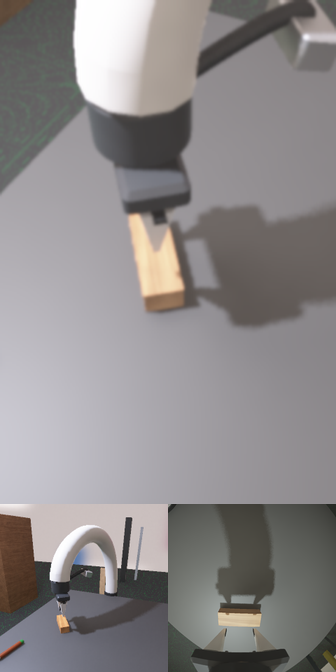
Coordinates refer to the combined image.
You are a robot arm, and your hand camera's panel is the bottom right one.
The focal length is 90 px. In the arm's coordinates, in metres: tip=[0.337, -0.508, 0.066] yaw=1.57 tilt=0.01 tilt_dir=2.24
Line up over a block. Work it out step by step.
Block: pixel (239, 617)
Going straight down, the gripper lands at: (239, 621)
Offset right in the image ≈ 0.000 m
Offset up in the image ≈ 0.009 m
Image right, in the arm's axes = (cos(yaw), sin(yaw)) = (cos(1.57), sin(1.57)) = (0.001, 1.000)
Image up, in the arm's axes = (-sin(yaw), cos(yaw)) = (-1.000, 0.001)
Move = offset right × image right + offset up × image up = 0.000 × (0.001, 1.000) + 0.009 × (-1.000, 0.001) = (-0.009, 0.000) m
New position = tip + move = (0.337, -0.508) + (-0.009, 0.000) = (0.328, -0.508) m
Distance to move = √((-0.009)² + 0.000²) = 0.009 m
Lined up before moving (within 0.02 m)? 0.009 < 0.02, so yes
